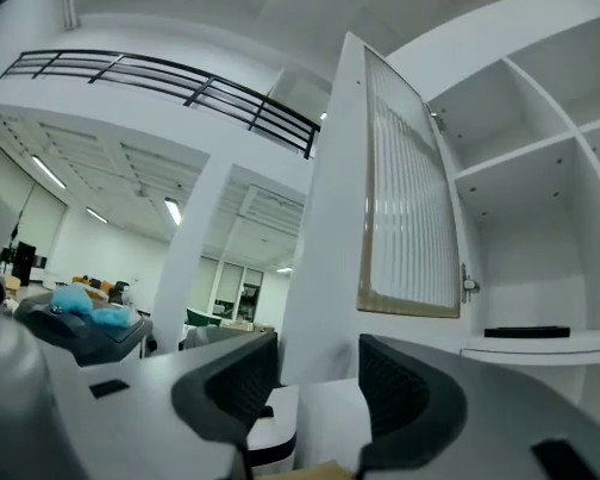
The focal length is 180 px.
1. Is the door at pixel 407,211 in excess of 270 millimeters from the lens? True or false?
False
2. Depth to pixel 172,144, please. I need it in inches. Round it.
Somewhere near 55 inches.
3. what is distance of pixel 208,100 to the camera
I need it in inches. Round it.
About 69 inches.
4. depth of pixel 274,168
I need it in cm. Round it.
Looks like 171 centimeters.
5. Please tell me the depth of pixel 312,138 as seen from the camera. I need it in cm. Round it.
229 centimeters, roughly.
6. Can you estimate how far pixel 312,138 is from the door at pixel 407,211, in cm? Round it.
That's roughly 254 centimeters.
